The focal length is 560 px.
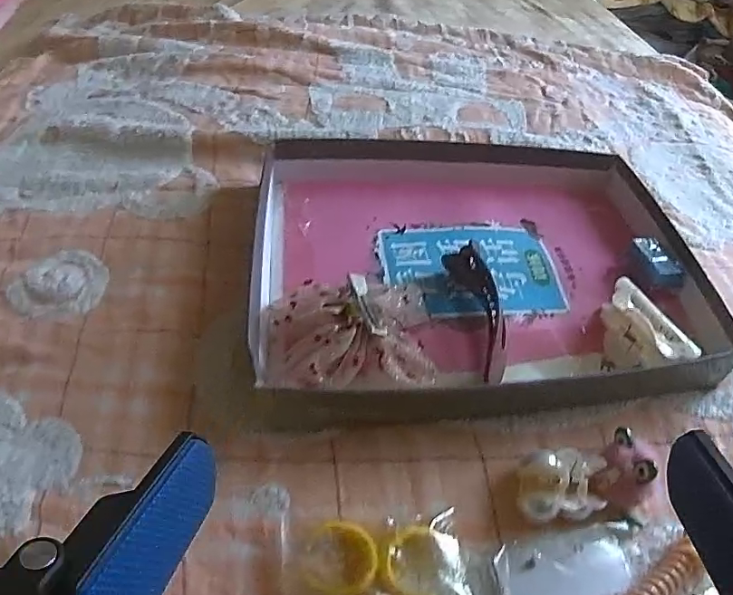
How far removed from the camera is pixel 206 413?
0.29 metres

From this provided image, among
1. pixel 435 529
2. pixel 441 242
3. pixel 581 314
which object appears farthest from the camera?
pixel 441 242

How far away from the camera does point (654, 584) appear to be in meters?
0.23

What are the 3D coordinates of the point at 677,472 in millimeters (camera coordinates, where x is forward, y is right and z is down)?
(95, 61, 36)

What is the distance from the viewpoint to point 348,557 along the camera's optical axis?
0.23m

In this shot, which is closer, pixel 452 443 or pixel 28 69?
pixel 452 443

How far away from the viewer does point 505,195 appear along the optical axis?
0.44 m

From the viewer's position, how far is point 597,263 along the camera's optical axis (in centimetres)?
39.4

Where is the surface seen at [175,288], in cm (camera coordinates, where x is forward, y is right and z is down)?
(34.4, -12.3, -0.5)

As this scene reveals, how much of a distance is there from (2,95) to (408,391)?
1.882 feet

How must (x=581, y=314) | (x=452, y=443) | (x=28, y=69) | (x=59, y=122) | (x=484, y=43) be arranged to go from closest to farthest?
(x=452, y=443) → (x=581, y=314) → (x=59, y=122) → (x=28, y=69) → (x=484, y=43)

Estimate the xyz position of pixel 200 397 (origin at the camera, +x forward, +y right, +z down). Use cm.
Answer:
(29.5, -9.2, 5.4)

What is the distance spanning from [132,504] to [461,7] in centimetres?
90.8

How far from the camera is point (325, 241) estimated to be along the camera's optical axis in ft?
1.28

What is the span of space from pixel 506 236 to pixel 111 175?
320 millimetres

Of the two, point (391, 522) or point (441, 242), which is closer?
point (391, 522)

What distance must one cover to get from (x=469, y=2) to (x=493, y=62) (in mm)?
270

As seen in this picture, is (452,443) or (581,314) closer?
(452,443)

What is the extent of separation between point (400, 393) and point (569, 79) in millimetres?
561

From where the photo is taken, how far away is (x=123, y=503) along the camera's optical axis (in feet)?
0.28

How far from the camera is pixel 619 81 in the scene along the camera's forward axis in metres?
0.67

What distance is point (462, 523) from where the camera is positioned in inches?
10.12

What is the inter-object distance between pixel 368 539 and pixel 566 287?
8.98 inches
